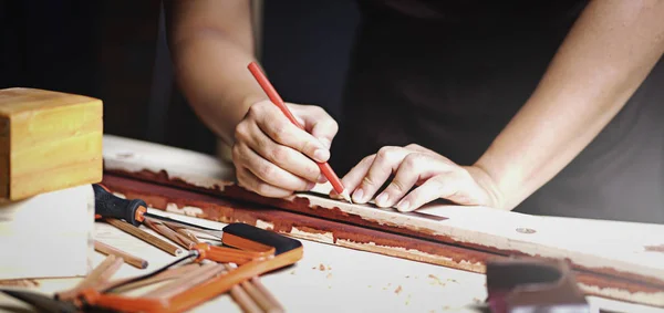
[INFO] depth of the tool with black handle at pixel [130, 209]: 113 cm
[INFO] depth of the spot at pixel [423, 49]: 150 cm
[INFO] depth of the spot at pixel [166, 173]: 125 cm
